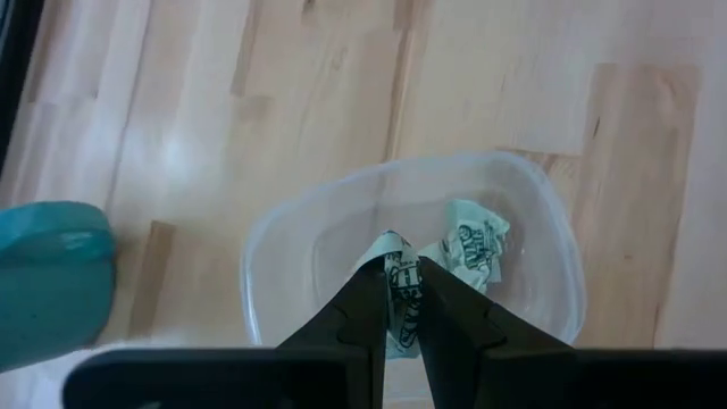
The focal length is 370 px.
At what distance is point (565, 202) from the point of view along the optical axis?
0.179m

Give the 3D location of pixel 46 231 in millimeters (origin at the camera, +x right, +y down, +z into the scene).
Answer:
(-178, 13, 201)

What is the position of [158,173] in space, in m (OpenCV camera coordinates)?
(-0.151, -0.025, 0.264)

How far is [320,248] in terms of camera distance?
0.217 metres

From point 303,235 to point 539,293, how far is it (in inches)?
5.18

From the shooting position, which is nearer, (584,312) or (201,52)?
(584,312)

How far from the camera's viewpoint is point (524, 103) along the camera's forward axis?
0.190 meters

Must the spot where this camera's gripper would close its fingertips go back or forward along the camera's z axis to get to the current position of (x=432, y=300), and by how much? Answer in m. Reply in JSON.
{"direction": "back", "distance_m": 0.026}

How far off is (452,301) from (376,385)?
2.3 centimetres

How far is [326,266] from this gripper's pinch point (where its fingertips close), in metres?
0.111

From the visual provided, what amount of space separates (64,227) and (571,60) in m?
0.291

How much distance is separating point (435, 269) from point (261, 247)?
0.522 feet

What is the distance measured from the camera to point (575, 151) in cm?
18.0

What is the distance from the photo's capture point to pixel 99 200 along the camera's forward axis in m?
0.280

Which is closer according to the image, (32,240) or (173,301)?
(32,240)

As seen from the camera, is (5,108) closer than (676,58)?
No

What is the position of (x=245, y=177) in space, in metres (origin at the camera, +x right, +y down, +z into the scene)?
(-0.079, -0.020, 0.240)

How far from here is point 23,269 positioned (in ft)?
0.675

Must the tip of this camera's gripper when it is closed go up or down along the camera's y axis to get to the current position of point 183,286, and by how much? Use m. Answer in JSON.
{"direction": "down", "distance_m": 0.034}

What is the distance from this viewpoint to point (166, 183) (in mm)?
261

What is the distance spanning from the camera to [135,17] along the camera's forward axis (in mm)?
291

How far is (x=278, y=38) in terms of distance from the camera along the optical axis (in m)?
0.244

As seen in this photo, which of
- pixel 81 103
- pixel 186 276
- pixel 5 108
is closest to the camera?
pixel 186 276

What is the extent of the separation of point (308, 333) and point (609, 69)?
19.5 centimetres

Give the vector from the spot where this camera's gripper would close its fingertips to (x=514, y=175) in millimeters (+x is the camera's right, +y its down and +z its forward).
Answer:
(65, -36, 78)

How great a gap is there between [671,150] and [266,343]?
0.234 m

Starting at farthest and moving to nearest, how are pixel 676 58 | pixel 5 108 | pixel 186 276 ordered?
pixel 5 108 > pixel 186 276 > pixel 676 58
